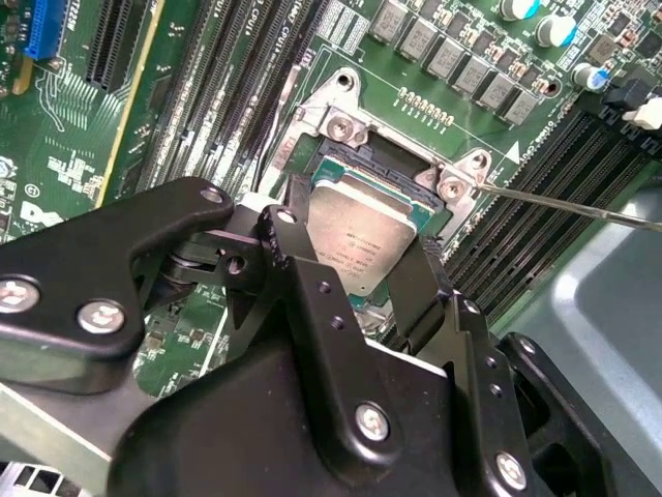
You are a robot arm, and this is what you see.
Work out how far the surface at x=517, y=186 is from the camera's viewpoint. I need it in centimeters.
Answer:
15.3 centimeters
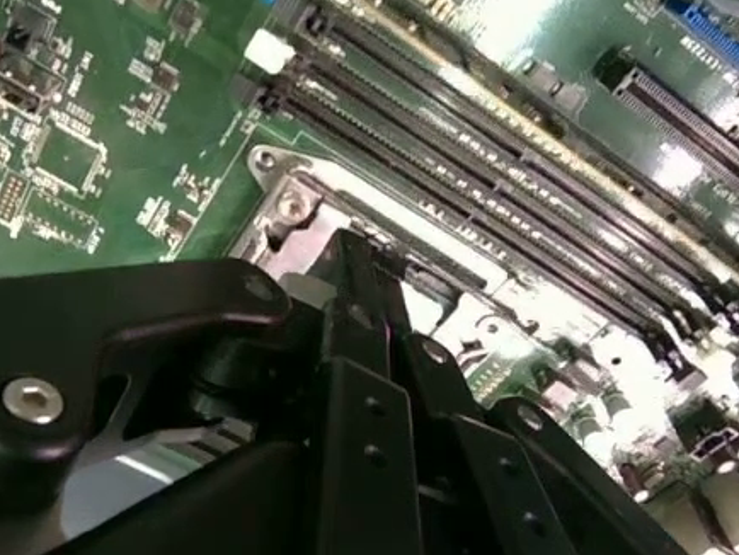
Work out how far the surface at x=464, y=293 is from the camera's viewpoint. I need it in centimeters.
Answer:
19.8 centimeters
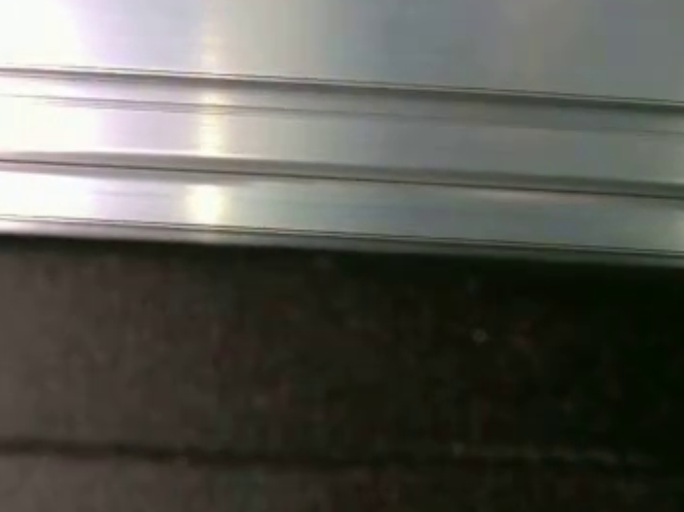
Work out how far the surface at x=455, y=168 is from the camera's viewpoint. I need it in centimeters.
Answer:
21.7 centimeters
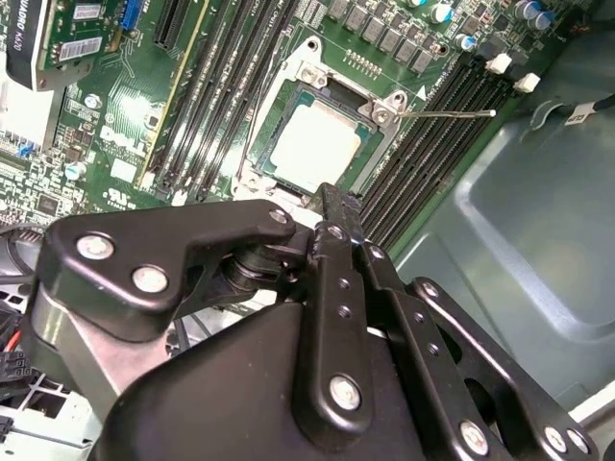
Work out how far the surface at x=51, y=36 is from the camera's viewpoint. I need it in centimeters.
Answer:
13.2 centimeters
